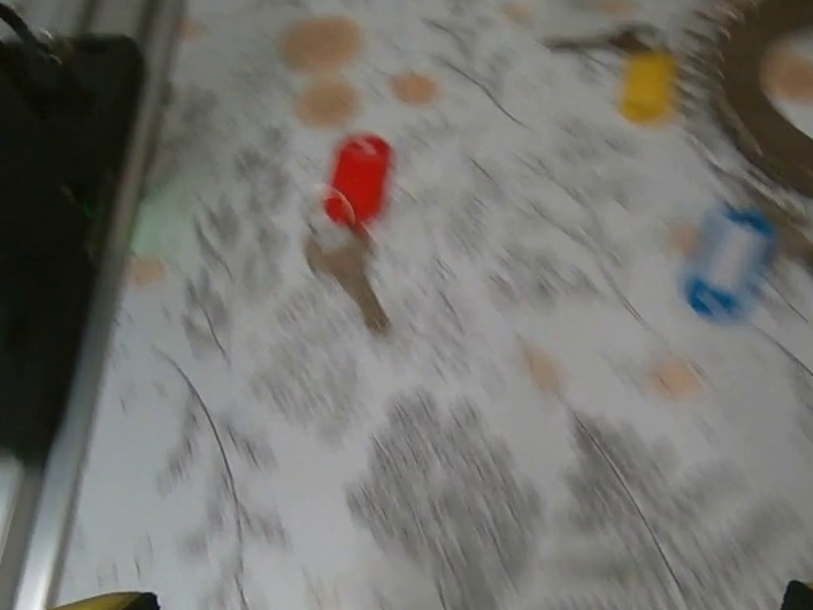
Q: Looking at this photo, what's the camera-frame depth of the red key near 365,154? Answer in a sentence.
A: The camera is separated from the red key near 365,154 by 254 millimetres.
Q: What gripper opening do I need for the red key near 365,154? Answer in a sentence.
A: Side to side, the width of the red key near 365,154 is about 22 millimetres.
